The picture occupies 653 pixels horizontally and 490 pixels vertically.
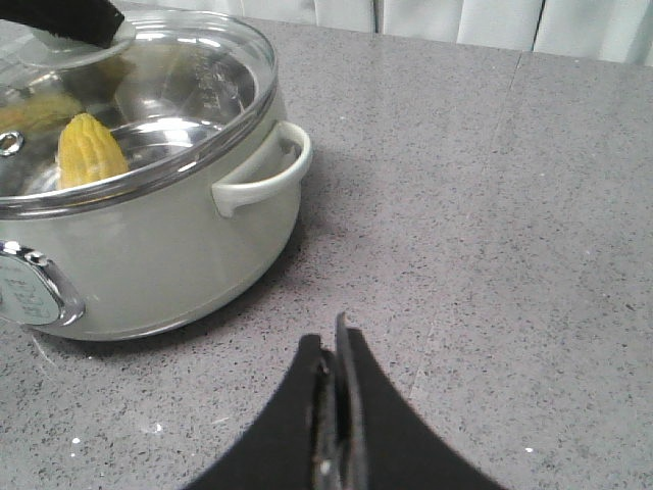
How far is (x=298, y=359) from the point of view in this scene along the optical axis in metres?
0.098

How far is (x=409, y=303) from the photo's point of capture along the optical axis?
0.365 meters

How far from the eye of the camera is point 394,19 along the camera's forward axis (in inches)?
25.91

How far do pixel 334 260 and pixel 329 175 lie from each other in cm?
10.9

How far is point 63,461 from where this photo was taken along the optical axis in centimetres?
30.1

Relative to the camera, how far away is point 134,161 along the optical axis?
17.31 inches

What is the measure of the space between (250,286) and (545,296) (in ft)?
0.711

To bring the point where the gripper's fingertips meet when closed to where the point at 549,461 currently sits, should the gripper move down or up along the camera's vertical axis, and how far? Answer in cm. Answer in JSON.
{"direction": "down", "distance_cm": 9.6}

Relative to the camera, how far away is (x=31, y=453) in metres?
0.306

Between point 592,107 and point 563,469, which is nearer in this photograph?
point 563,469

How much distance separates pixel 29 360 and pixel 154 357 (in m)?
0.089

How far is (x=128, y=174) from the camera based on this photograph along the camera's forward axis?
0.827 ft

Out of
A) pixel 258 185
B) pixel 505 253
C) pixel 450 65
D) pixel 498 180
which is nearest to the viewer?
pixel 258 185

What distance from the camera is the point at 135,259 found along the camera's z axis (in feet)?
0.934

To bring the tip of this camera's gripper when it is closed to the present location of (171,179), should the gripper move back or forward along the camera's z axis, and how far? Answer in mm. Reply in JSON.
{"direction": "forward", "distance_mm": 148}

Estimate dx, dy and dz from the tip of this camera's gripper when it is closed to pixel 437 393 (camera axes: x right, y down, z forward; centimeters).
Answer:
(6.8, 6.8, 20.0)

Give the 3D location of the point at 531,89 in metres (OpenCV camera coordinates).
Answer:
(0.228, -0.158, 0.557)

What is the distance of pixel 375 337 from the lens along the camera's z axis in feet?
1.139

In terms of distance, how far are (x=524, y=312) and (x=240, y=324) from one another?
20.2 cm

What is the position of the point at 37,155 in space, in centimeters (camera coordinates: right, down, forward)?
(-22.5, -6.1, 39.9)

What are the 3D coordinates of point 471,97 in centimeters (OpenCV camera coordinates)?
(16.3, -14.9, 55.3)

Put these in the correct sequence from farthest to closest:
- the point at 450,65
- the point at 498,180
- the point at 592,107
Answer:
the point at 450,65 > the point at 592,107 > the point at 498,180

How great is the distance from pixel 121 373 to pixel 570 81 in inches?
21.11

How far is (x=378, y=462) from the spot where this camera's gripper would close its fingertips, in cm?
5.0

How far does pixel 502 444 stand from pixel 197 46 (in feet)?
1.181

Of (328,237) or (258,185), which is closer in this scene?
(258,185)
